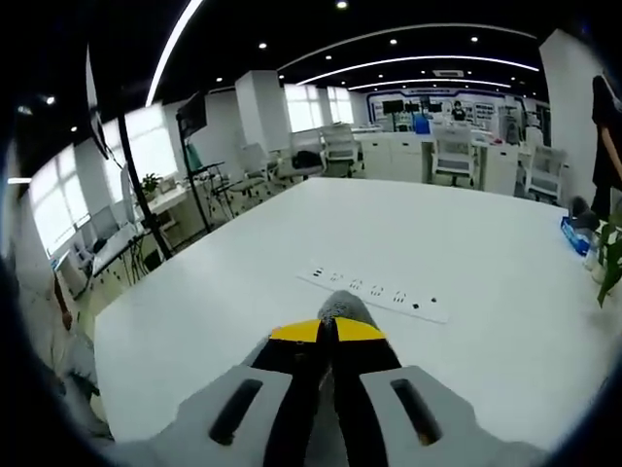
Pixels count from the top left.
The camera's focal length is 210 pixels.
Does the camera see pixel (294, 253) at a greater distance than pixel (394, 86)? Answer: Nope.
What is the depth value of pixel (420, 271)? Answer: Approximately 35 cm.
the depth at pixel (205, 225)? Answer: Approximately 174 cm.
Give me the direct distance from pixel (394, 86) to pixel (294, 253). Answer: Approximately 735 cm.
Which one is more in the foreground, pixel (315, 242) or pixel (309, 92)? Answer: Pixel (315, 242).
